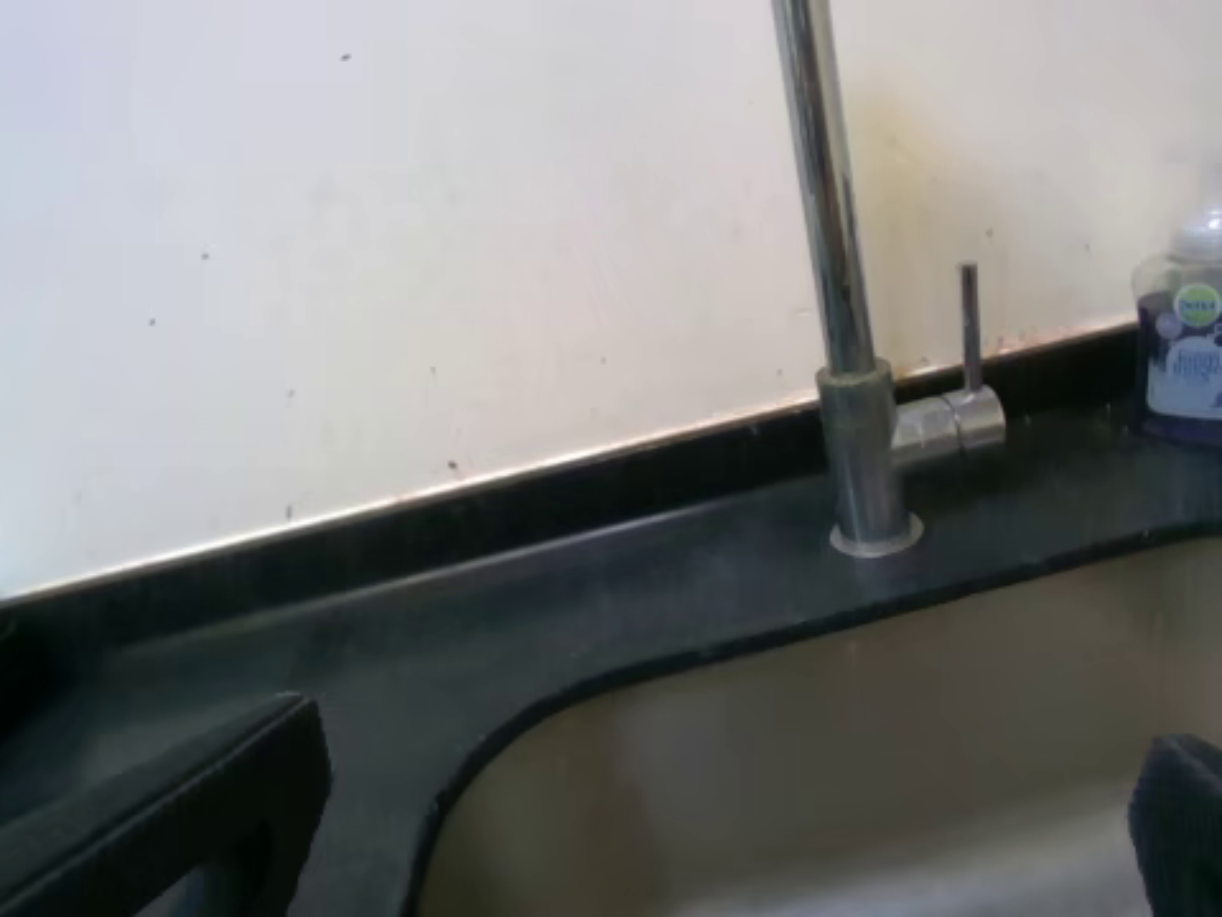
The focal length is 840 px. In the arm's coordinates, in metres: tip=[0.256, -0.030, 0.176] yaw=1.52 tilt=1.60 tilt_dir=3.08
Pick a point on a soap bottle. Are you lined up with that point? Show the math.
Soap bottle: at (1218, 319)
Going straight down, the gripper lands: below the picture
Offset right in the picture: about 0.217 m
Offset up in the picture: about 0.332 m
Picture right, in the arm's axes = (cos(yaw), sin(yaw)) = (cos(1.52), sin(1.52)) = (0.051, 0.999)
Picture up, in the arm's axes = (-sin(yaw), cos(yaw)) = (-0.999, 0.051)
Move = offset right * picture right + offset up * picture up = 0.217 * (0.051, 0.999) + 0.332 * (-0.999, 0.051) = (-0.321, 0.234) m
Goal = tip + move = (0.256, -0.030) + (-0.321, 0.234) = (-0.065, 0.204) m
Length of the move = sqrt((-0.321)^2 + 0.234^2) = 0.397 m
Lined up (within 0.02 m)? 0.397 >= 0.02, so no
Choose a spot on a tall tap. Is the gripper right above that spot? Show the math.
Tall tap: at (836, 281)
Going straight down, the gripper lands: below the picture
Offset right in the picture: about 0.036 m
Offset up in the picture: about 0.295 m
Picture right, in the arm's axes = (cos(yaw), sin(yaw)) = (cos(1.52), sin(1.52)) = (0.051, 0.999)
Picture up, in the arm's axes = (-sin(yaw), cos(yaw)) = (-0.999, 0.051)
Move = offset right * picture right + offset up * picture up = 0.036 * (0.051, 0.999) + 0.295 * (-0.999, 0.051) = (-0.293, 0.051) m
Goal = tip + move = (0.256, -0.030) + (-0.293, 0.051) = (-0.037, 0.021) m
Length of the move = sqrt((-0.293)^2 + 0.051^2) = 0.297 m
Lined up (within 0.02 m)? 0.297 >= 0.02, so no
